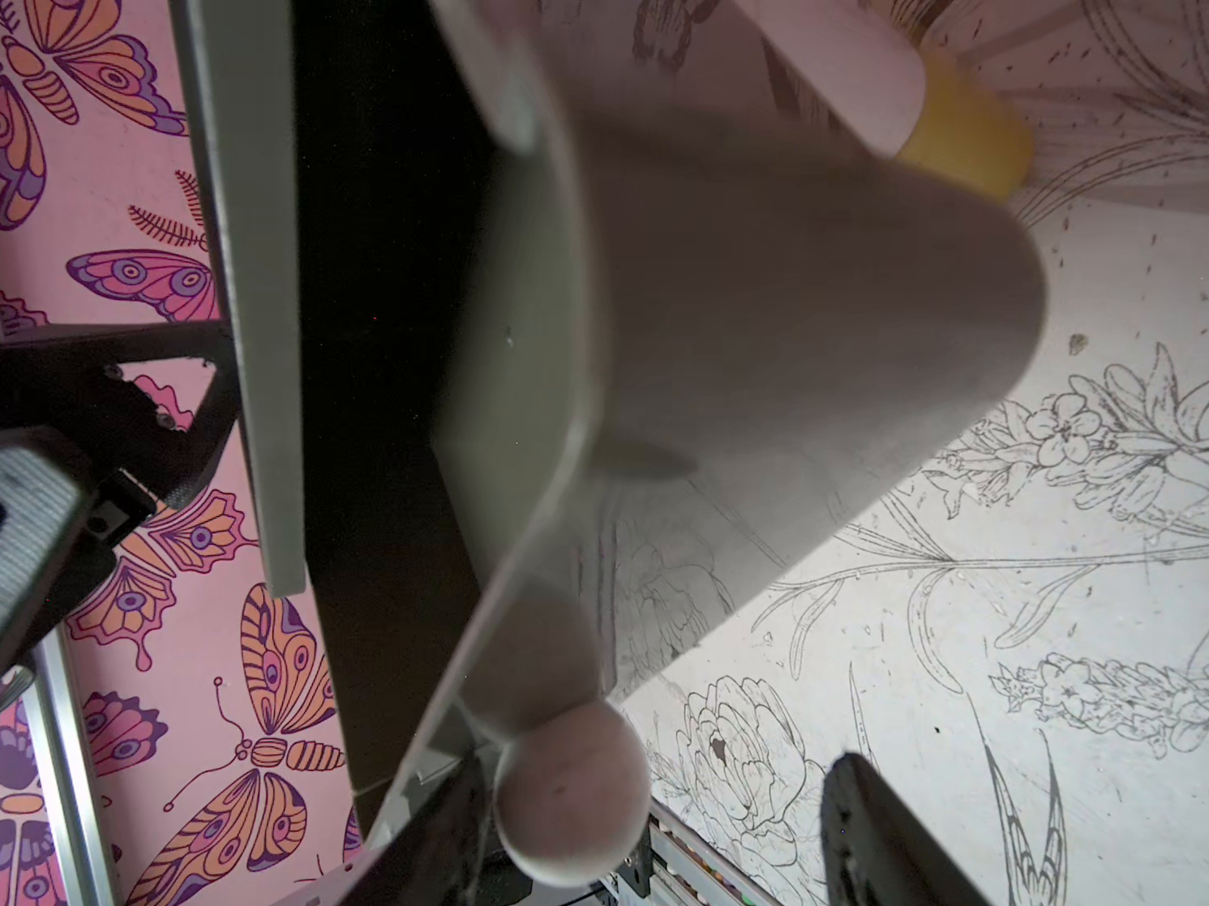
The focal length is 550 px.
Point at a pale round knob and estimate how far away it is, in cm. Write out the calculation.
Location: (603, 801)
Opposite edges: (500, 835), (646, 762)
Apparent span = sqrt((646 - 500)**2 + (835 - 762)**2) = 163 px
Physical span ~ 2.5 cm
Distance from the camera = focal length * physical span / apparent span = 550 * 2.5 / 163 = 8.4 cm
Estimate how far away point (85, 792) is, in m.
0.524
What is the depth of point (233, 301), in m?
0.095
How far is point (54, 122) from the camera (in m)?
0.510
